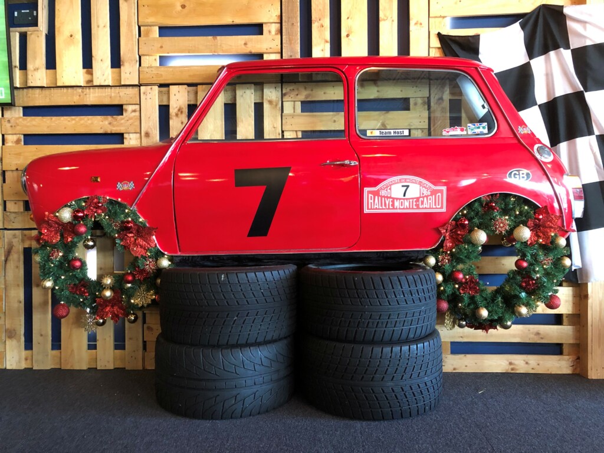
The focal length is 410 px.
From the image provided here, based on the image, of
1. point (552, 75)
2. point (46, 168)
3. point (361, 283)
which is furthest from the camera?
point (552, 75)

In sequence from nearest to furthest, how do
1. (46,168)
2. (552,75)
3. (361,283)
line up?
(361,283), (46,168), (552,75)

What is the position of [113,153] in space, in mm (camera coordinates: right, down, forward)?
(-1085, -420, 2352)

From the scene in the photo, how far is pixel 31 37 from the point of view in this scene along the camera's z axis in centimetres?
296

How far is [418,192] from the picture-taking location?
7.36 feet

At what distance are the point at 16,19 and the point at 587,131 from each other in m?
4.04

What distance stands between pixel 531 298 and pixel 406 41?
1907mm

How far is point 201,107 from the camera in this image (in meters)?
2.31

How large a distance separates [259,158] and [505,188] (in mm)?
1364

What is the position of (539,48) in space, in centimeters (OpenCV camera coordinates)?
(160, -120, 276)

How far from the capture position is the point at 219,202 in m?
2.24

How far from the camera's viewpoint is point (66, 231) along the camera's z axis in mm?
2271

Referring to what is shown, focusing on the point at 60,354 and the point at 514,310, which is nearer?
the point at 514,310

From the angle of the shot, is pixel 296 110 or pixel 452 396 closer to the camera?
pixel 452 396

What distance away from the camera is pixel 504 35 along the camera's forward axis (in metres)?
2.78

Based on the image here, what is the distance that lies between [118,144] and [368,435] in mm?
2510

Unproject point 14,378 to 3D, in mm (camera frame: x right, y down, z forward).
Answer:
(-1838, 974, 2609)

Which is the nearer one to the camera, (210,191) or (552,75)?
(210,191)

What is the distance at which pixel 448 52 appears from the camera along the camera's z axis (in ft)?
9.32

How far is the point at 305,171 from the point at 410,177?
22.6 inches

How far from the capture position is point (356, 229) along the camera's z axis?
7.41 feet

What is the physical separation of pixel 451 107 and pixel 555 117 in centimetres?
86

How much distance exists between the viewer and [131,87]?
2.94 m
